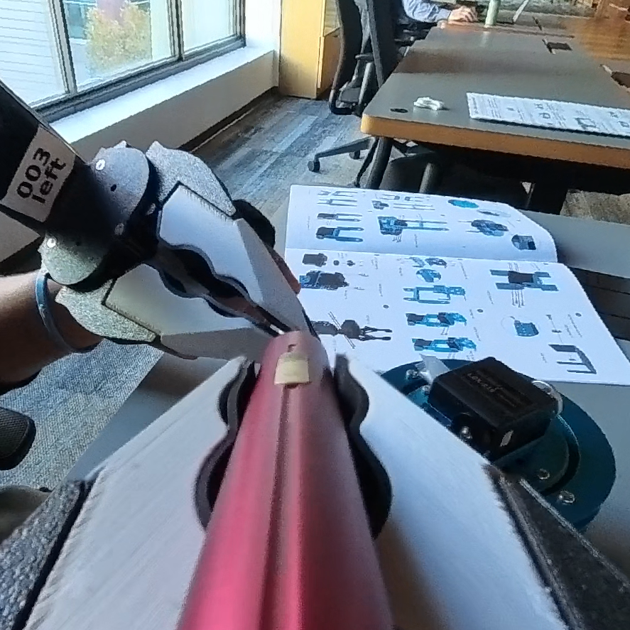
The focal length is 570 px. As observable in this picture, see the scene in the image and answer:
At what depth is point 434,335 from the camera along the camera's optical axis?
488 millimetres

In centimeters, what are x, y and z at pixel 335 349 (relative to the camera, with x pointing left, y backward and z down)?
(-1.5, -45.7, 3.3)

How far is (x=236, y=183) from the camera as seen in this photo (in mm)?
3146

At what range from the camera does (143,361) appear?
67.13 inches

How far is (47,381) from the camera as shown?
1580mm

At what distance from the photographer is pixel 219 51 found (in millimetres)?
4485

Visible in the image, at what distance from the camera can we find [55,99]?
2705 mm

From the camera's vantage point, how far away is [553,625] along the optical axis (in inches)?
2.55

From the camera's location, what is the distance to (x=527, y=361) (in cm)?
46.3

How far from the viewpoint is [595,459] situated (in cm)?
25.5

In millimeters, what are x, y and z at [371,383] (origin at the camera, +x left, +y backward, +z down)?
(-12, -119, 15)

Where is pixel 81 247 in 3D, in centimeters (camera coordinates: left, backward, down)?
(10.9, -27.3, -2.8)
